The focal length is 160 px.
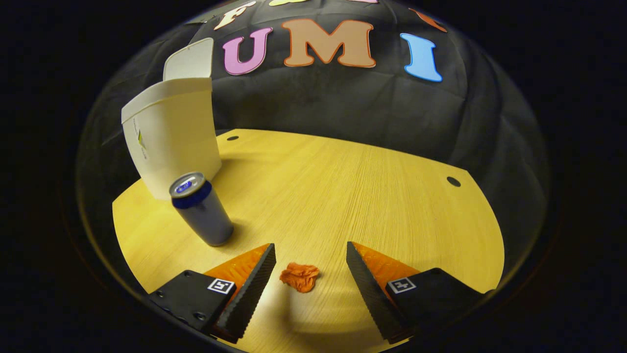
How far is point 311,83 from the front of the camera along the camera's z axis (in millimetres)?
471

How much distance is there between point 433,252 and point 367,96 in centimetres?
55.6

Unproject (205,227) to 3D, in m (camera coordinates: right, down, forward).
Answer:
(-0.126, 0.050, 0.165)

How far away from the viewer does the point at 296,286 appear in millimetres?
153

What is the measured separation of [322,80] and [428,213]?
0.570m

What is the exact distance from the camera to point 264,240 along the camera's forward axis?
0.211 m

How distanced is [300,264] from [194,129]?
0.313m

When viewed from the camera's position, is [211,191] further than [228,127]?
No

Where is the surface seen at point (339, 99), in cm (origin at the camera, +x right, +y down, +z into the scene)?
(11.3, -37.6, 49.0)

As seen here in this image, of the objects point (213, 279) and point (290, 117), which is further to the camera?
point (290, 117)

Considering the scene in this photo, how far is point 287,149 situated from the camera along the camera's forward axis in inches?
18.84

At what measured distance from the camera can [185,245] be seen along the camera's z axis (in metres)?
0.187

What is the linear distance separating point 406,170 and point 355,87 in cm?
36.7

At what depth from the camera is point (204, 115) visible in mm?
245

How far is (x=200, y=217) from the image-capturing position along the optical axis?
153 mm

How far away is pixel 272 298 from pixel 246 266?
0.274 feet

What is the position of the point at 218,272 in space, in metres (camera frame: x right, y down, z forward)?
(-0.063, 0.065, 0.087)

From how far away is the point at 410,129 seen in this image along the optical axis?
0.468m

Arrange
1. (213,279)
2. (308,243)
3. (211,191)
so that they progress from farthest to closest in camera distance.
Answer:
(308,243), (211,191), (213,279)

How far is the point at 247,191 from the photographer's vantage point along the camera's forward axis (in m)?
0.301

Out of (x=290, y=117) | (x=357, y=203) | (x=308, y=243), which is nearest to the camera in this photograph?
(x=308, y=243)

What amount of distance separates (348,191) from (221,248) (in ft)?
0.816
